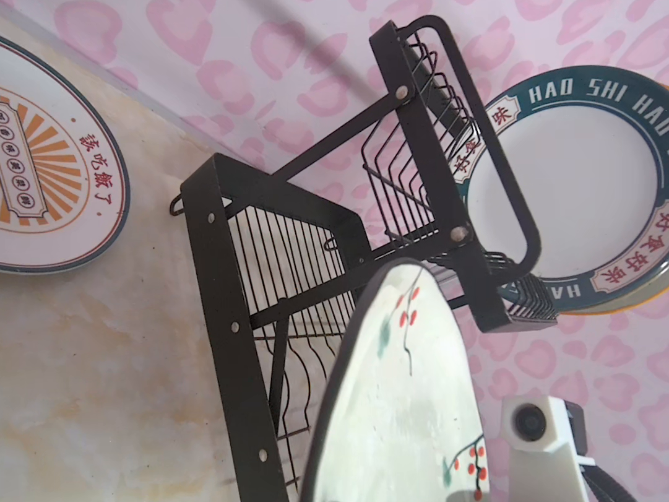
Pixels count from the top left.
**Between the surface at (609, 179) and the surface at (43, 419), what's closest to the camera?**
the surface at (43, 419)

**Measure the straight-line distance from the surface at (43, 419) to the surface at (23, 3).**
34.4 cm

**Find the distance between the surface at (586, 236) and the surface at (609, 179).**
4.9 cm

**How far apart, point to point, are the surface at (106, 324) and the surface at (520, 338)?**
79.9 cm

**What depth does the camera see the surface at (502, 118) at?**
43.2 cm

**Please identify which of the surface at (520, 338) and the surface at (106, 324) is nearest the camera.**
the surface at (106, 324)

